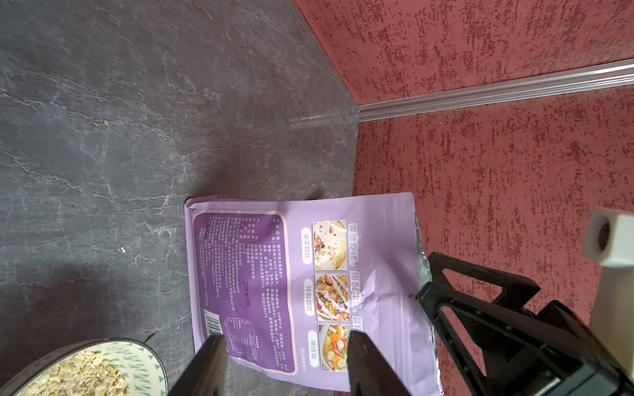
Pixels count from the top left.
the pouch at 302,287 distance to camera = 10 in
the point at 99,66 distance from lens = 8 in
the point at 435,114 depth from viewpoint = 30 in
distance between the point at 392,292 and the pouch at 302,287 = 3 in
distance camera to the point at 104,9 = 8 in
